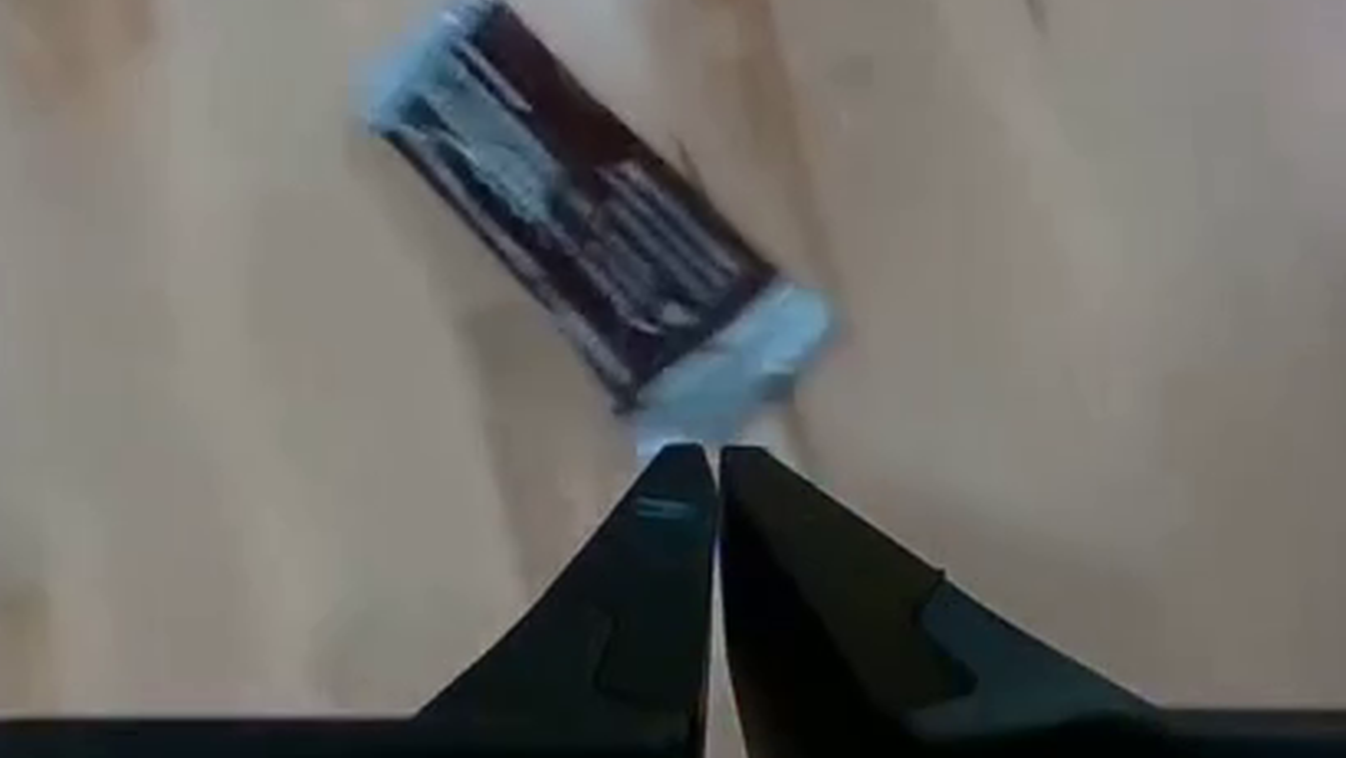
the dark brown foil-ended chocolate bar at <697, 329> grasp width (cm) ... 2.9
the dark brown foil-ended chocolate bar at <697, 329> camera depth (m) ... 0.156
